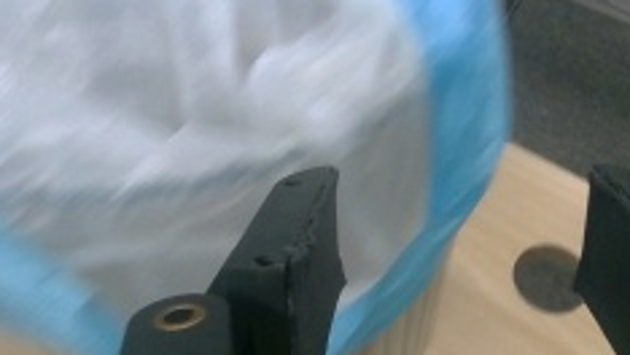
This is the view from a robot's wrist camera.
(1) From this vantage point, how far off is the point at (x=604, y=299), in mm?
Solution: ~89 millimetres.
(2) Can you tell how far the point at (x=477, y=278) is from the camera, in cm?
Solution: ~37 centimetres.
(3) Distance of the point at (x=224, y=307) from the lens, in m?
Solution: ~0.07 metres.
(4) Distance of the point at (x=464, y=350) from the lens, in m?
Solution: ~0.34 metres.
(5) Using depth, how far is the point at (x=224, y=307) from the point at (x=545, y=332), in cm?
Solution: ~32 centimetres.
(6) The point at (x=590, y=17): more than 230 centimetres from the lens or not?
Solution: Nope.
